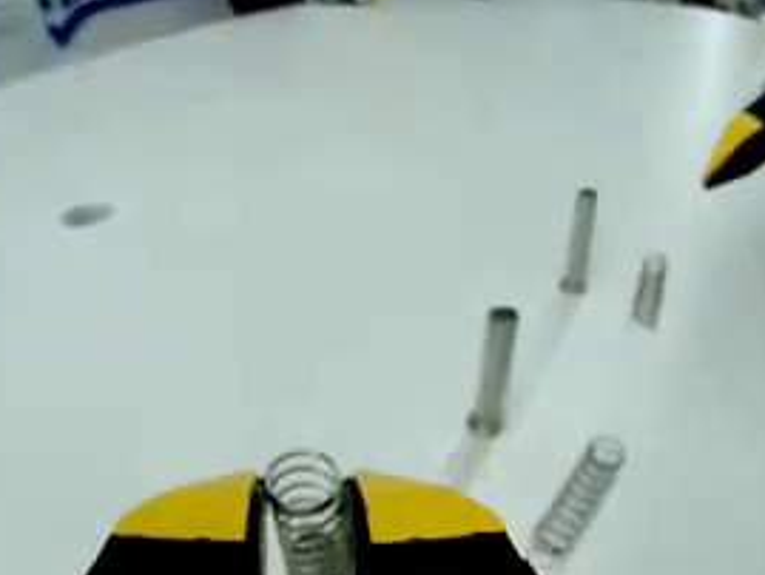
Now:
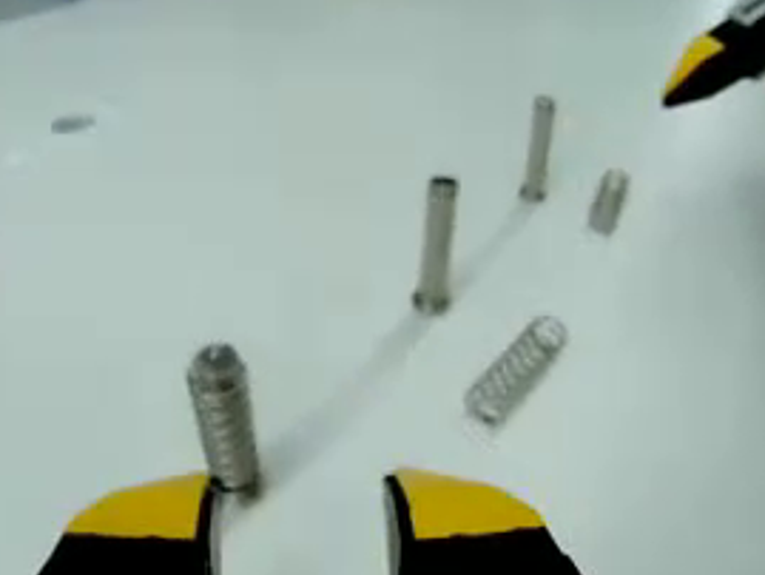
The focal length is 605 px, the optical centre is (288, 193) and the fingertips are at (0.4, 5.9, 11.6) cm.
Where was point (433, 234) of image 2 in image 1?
[491, 366]
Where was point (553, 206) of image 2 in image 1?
[594, 297]
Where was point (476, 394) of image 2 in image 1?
[543, 529]
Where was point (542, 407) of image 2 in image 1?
[603, 527]
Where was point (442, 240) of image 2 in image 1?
[500, 373]
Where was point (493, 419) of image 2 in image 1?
[561, 549]
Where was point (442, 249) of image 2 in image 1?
[500, 380]
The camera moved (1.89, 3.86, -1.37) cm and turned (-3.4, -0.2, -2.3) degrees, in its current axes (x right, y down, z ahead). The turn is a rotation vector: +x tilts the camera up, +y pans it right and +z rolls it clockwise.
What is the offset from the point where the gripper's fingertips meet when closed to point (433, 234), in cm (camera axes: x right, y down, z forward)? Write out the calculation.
Same point in image 1: (491, 366)
Lens distortion: too large to triangulate
Estimated depth ≈ 22.6 cm
Right of the camera = (x − centre x) × depth ÷ focal length = (433 − 288) × 22.6 ÷ 605 = 5.4 cm
Down from the camera = (y − centre y) × depth ÷ focal length = (234 − 193) × 22.6 ÷ 605 = 1.5 cm
Offset = (right, down, depth) − fingertips = (5.4, 1.5, 22.6) − (0.4, 5.9, 11.6) = (5.0, -4.4, 11.0) cm
Between the fingers? no
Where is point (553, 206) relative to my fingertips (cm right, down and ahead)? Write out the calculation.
Same point in image 1: (594, 297)
Lens distortion: too large to triangulate
Estimated depth ≈ 31.3 cm
Right of the camera ≈ 14.7 cm
Down from the camera ≈ 0.7 cm
Offset = (right, down, depth) − fingertips = (14.7, 0.7, 31.3) − (0.4, 5.9, 11.6) = (14.3, -5.2, 19.7) cm
Between the fingers? no
